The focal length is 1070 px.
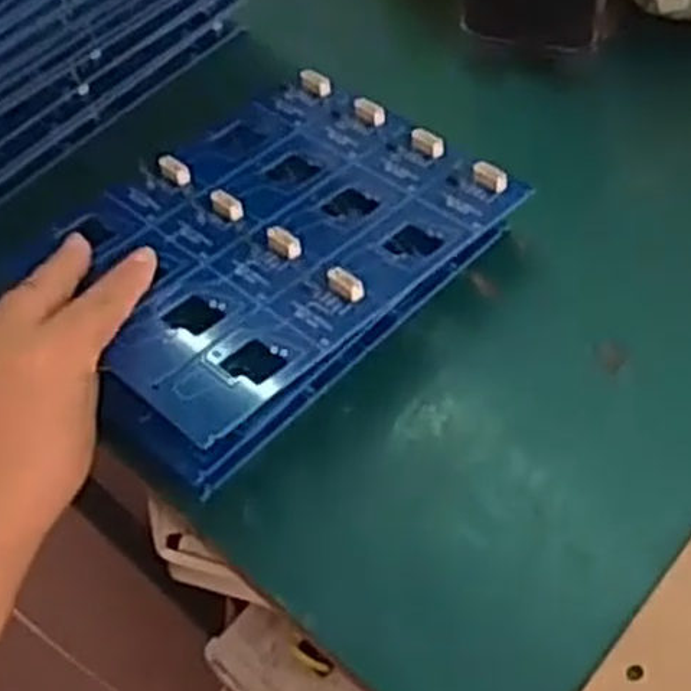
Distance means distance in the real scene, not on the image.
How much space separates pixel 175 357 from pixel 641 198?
248 mm

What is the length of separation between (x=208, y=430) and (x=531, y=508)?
131mm

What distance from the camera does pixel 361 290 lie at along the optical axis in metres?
0.455

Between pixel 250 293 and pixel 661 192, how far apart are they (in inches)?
8.69

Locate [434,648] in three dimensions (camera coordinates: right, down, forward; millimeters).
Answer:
(34, 111, 394)

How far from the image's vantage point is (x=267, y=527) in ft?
1.444

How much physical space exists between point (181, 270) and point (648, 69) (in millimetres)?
316

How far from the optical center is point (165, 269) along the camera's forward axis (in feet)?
1.601

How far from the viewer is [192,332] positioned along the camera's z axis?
0.460 meters

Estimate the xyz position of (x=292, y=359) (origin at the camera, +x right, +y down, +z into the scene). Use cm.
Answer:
(-2.1, 0.6, 44.7)

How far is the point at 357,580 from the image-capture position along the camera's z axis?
418 mm

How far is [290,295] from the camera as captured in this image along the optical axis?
0.468 metres

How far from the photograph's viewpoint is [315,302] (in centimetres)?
46.4

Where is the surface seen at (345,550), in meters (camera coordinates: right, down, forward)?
(0.001, 0.080, 0.428)

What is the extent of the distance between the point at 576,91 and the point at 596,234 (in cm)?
13.4

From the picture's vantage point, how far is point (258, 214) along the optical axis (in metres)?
0.503

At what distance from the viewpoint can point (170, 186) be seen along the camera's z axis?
0.527 meters
